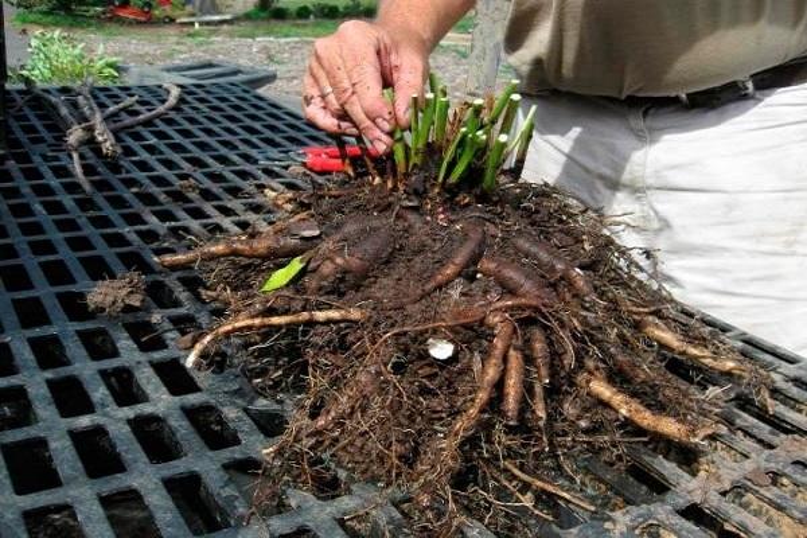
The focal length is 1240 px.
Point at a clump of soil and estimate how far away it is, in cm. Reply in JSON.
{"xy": [117, 295], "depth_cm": 93.3}
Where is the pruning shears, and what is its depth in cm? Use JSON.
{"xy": [322, 158], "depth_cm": 123.1}
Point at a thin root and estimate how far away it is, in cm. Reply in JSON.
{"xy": [272, 323], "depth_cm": 88.2}
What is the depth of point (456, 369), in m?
0.857
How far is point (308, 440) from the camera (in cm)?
80.1
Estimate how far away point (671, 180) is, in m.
1.114
